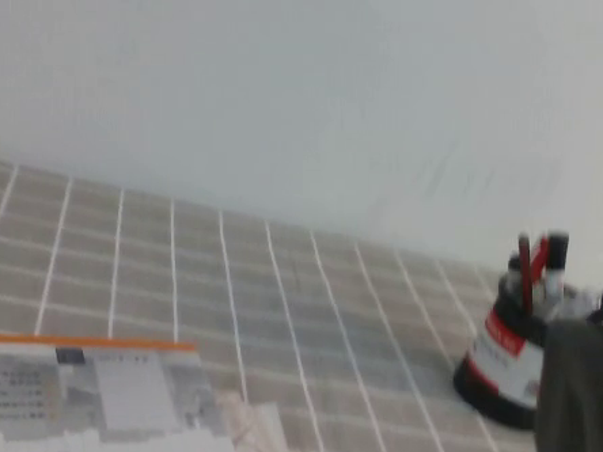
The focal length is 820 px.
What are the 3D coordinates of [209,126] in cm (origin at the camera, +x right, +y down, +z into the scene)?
(-8.6, -9.3, 76.9)

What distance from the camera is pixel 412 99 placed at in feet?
2.569

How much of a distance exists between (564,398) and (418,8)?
67.5cm

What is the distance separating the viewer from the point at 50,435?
0.403 metres

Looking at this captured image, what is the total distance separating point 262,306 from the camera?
26.21 inches

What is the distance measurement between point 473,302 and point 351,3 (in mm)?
302

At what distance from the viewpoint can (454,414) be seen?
0.616 metres

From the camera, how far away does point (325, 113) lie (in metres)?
0.777

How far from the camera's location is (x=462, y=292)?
797 mm

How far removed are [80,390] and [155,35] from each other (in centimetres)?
38.1

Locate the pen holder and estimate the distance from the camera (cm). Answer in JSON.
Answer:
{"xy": [496, 363], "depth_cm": 62.7}

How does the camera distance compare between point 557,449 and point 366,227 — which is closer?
point 557,449

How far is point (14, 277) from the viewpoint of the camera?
1.952ft

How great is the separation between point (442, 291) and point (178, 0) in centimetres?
36.1

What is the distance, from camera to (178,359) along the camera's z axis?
48.8 cm

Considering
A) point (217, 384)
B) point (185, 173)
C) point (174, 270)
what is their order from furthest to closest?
1. point (185, 173)
2. point (174, 270)
3. point (217, 384)

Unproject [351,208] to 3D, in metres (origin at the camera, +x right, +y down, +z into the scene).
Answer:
(0.050, -0.018, 0.832)

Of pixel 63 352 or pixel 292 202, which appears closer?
pixel 63 352
